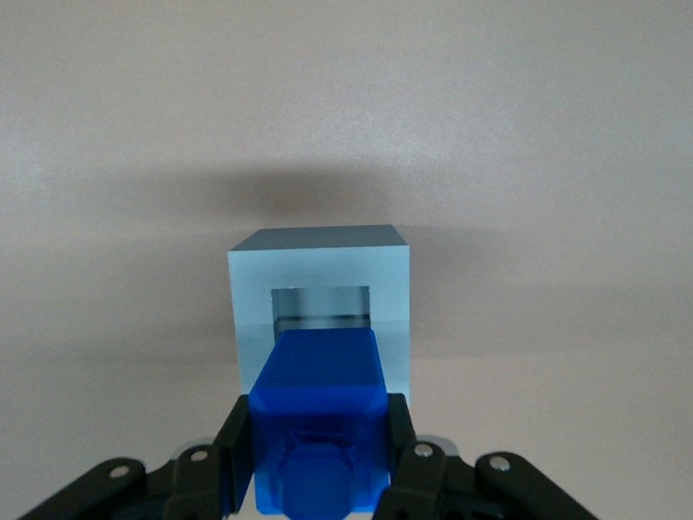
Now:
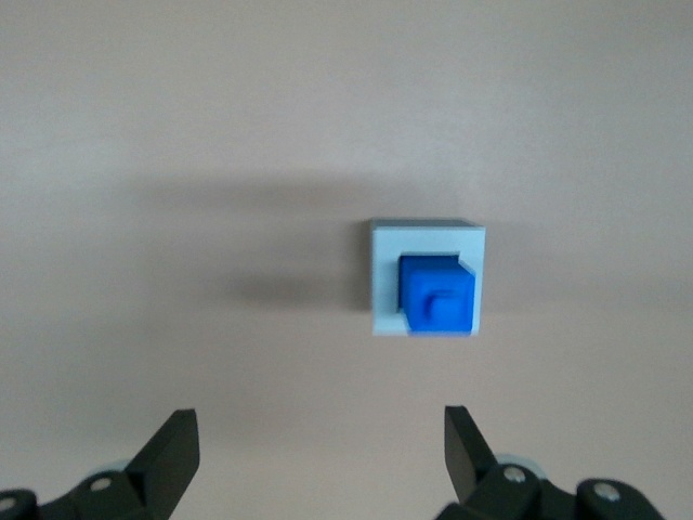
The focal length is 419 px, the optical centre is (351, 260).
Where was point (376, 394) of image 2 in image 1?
hidden
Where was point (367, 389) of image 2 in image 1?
hidden
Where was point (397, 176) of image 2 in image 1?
[293, 165]
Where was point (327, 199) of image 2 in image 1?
[191, 204]
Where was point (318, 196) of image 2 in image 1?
[177, 200]
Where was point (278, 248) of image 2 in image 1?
[126, 278]
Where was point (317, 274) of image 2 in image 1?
[186, 314]
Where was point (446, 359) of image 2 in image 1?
hidden
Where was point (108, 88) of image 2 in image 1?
out of view
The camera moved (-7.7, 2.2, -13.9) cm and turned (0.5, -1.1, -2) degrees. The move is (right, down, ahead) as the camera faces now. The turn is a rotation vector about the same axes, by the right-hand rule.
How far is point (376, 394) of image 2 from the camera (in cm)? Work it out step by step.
In image 1: hidden, so can't triangulate
Estimated depth: about 46.0 cm
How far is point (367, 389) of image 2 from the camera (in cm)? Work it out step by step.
In image 1: hidden, so can't triangulate
Estimated depth: about 45.9 cm
